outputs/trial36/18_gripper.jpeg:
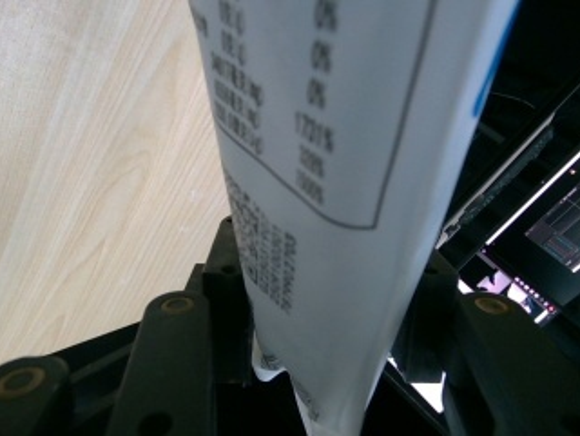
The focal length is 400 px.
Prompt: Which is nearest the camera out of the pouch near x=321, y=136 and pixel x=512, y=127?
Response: The pouch near x=321, y=136.

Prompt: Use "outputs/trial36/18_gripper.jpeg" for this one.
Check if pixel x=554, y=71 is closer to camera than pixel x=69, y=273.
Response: Nope.

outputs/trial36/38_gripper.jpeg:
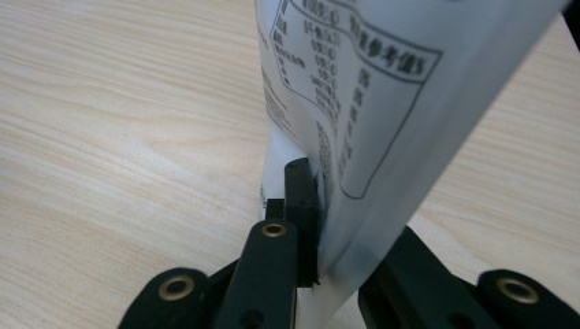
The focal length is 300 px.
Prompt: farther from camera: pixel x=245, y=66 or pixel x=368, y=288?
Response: Pixel x=245, y=66.

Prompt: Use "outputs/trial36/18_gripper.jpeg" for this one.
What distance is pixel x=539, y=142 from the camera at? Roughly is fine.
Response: 1247 mm.

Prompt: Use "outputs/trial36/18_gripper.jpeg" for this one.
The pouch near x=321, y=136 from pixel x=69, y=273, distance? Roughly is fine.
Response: 305 mm.

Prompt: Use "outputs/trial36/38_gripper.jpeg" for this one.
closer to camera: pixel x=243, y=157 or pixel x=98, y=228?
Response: Pixel x=98, y=228.

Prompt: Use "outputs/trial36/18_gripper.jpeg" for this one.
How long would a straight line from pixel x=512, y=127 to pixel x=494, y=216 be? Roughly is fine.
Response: 383 mm.

